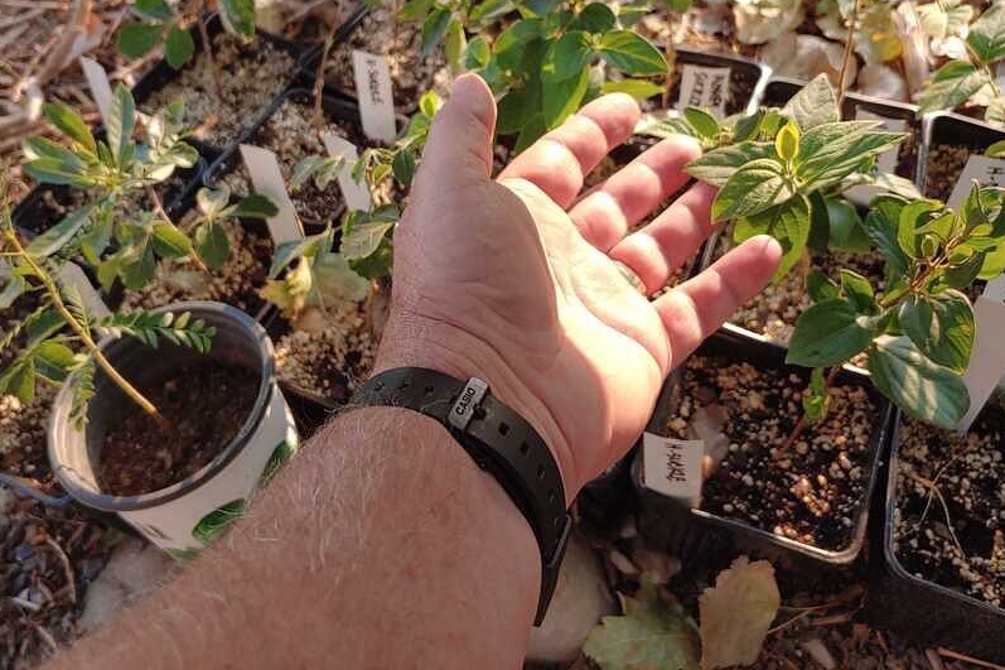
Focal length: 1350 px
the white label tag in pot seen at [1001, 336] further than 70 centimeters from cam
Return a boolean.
False

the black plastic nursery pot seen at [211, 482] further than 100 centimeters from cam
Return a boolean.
False

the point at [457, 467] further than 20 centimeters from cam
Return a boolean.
True

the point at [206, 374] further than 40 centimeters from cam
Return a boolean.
True

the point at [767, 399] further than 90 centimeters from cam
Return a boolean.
False

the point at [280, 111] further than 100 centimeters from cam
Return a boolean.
False

